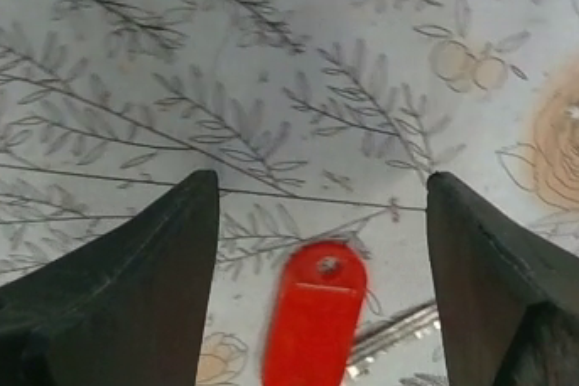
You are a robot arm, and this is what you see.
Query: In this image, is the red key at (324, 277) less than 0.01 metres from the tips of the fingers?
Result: no
